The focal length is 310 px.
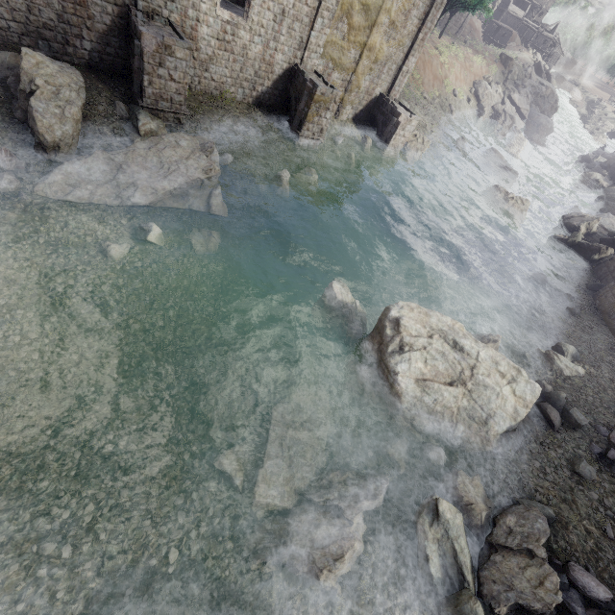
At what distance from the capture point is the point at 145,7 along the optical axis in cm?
1454

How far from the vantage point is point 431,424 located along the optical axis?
11.5m

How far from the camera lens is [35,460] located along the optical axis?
25.7ft

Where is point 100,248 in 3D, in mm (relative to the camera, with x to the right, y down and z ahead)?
(-8002, -2284, 11883)

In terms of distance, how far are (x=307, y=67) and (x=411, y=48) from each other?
9.63m

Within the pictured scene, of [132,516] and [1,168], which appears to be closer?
[132,516]

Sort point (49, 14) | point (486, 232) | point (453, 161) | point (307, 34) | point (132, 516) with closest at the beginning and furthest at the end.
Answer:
1. point (132, 516)
2. point (49, 14)
3. point (307, 34)
4. point (486, 232)
5. point (453, 161)

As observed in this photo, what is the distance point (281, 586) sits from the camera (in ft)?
25.5

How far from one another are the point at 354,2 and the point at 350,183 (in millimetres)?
10582

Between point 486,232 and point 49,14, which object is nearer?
point 49,14

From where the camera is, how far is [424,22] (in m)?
23.0

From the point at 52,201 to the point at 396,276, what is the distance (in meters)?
16.9

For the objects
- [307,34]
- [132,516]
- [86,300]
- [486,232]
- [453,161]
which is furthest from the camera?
[453,161]

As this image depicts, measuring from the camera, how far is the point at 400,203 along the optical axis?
79.3 feet

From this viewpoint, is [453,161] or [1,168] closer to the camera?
[1,168]

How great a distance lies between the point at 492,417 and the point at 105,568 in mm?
12558

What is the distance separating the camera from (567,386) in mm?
14641

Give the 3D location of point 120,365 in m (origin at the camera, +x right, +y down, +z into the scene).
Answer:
(-6.09, 1.90, 10.02)

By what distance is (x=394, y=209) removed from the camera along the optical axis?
23.3 m

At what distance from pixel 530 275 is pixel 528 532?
19079 mm

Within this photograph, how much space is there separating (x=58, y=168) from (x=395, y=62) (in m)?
25.4

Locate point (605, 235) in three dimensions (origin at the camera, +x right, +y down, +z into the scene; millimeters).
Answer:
(28306, -6792, 29172)

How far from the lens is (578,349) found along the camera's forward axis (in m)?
17.0
